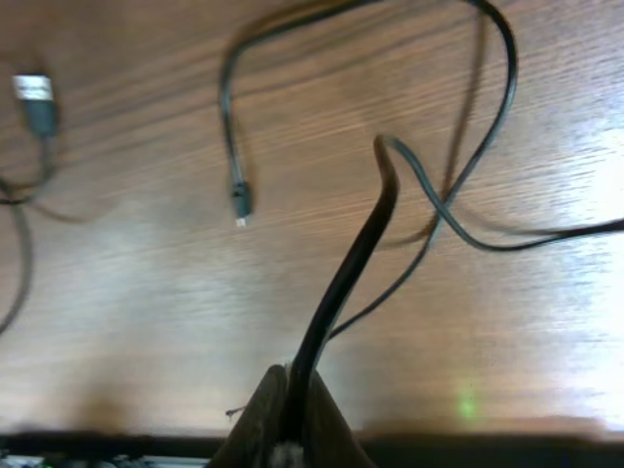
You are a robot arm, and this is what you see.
Q1. From where this photo was taken, how far away is the spot at 524,155?
A1. 0.190 meters

Q2. Along the viewing direction, how far away is the spot at 377,407?
A2. 0.340 meters

Q3. What's the z-distance of the spot at 72,355 from the camera?
A3. 0.391 meters

Q4. What's the depth to the spot at 375,393?
A4. 0.327 meters

Q5. What's the distance from my viewpoint to the spot at 325,83?
A5. 0.187 meters

